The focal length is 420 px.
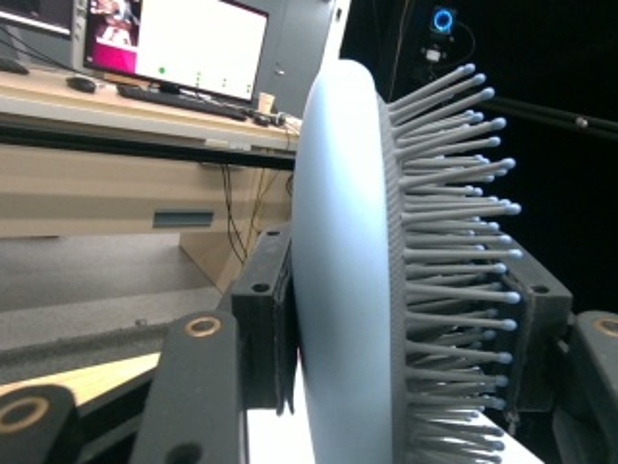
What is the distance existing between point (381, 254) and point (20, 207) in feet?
4.670

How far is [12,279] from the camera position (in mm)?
1582

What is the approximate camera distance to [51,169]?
1220 mm

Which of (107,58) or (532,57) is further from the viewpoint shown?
(107,58)

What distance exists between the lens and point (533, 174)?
1131 millimetres

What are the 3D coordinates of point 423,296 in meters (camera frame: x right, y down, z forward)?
(0.023, 0.013, 0.082)

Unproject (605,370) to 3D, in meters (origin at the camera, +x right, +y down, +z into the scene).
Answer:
(0.043, 0.020, 0.057)

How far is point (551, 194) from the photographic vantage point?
109.4 cm

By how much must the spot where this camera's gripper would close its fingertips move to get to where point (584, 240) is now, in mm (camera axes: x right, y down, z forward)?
(697, 15, 922)

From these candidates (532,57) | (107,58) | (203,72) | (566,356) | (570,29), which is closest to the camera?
(566,356)

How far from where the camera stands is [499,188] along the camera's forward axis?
1231 mm

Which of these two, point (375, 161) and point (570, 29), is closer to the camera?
point (375, 161)

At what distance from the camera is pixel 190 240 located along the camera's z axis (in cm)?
205.5

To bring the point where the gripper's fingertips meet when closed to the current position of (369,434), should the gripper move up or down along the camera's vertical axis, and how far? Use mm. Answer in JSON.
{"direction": "down", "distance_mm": 27}

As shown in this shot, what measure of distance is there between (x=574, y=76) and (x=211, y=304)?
146.4 cm

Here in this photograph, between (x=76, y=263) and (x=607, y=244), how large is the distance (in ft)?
6.149

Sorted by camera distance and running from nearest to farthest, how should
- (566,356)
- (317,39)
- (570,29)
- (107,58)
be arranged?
(566,356), (570,29), (107,58), (317,39)

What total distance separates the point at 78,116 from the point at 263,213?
2.387 feet

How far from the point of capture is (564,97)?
1.049 m

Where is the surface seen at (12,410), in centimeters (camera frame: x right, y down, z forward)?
(-3.8, 2.3, 5.7)

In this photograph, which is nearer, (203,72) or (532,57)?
(532,57)

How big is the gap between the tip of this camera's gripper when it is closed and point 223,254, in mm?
1720

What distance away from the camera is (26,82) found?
1189 millimetres

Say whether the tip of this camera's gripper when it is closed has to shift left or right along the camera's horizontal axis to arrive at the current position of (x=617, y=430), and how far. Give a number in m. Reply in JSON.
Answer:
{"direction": "right", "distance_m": 0.022}

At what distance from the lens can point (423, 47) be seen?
1.354 meters

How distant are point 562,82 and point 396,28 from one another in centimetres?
51.4

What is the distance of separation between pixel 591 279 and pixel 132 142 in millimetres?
1182
